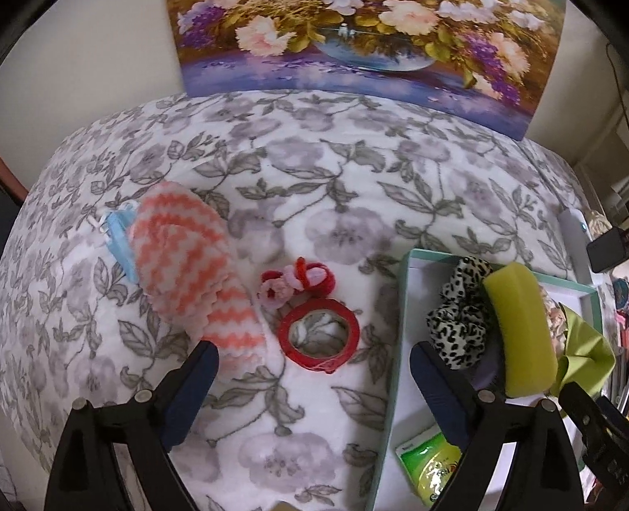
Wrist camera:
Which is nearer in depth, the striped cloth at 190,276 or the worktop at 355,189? The striped cloth, I think.
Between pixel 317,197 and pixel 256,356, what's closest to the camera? The closer one is pixel 256,356.
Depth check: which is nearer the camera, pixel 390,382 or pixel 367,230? Pixel 390,382 is closer.
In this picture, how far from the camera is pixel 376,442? 5.8in, roughly.
